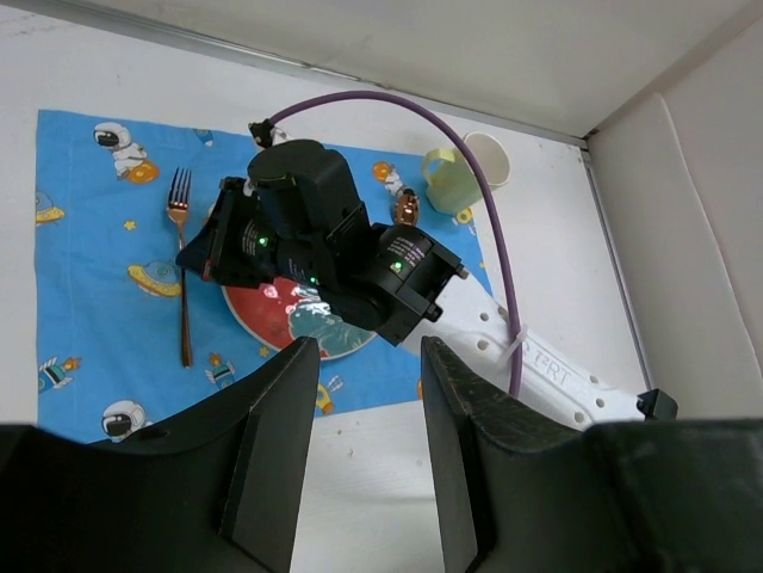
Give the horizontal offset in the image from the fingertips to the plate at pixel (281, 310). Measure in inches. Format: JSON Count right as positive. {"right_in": -4.3}
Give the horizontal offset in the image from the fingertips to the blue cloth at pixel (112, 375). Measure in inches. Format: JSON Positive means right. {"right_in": -10.0}
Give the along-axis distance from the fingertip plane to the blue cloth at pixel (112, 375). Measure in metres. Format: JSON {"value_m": 0.138}
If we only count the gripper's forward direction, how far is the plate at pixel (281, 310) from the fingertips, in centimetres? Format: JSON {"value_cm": 23.7}
